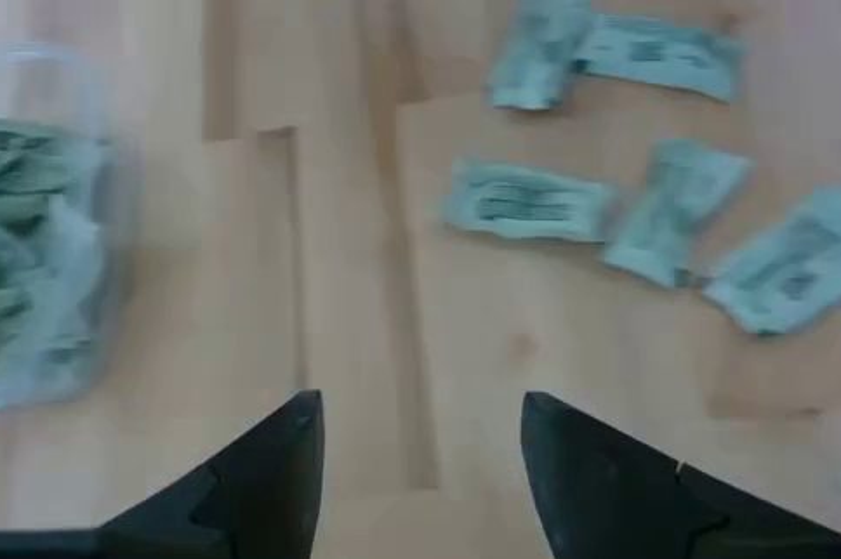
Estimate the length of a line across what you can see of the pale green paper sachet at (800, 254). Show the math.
Real size ≈ 3.2 cm
Edges: (778, 224), (836, 304)
Size in the image = √((836 − 778)² + (304 − 224)²) = 99 px
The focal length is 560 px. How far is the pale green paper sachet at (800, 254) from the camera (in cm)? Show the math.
Distance from the camera = focal length × real size / size in the image = 560 × 3.2 / 99 = 18.1 cm
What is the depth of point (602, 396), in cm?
18.6
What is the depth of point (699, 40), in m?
0.214
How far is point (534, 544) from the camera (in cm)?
17.6
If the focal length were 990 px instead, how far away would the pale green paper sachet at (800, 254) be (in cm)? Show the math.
Distance from the camera = focal length × real size / size in the image = 990 × 3.2 / 99 = 32.0 cm
